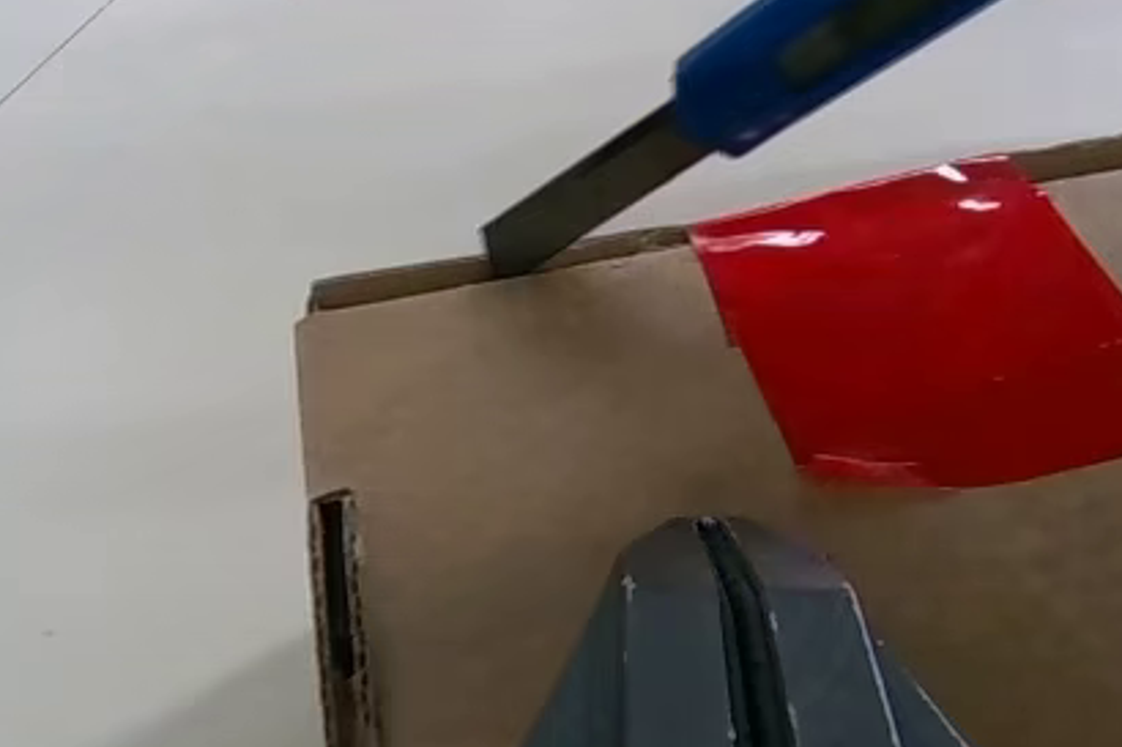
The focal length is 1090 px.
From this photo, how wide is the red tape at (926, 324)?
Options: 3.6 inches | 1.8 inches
1.8 inches
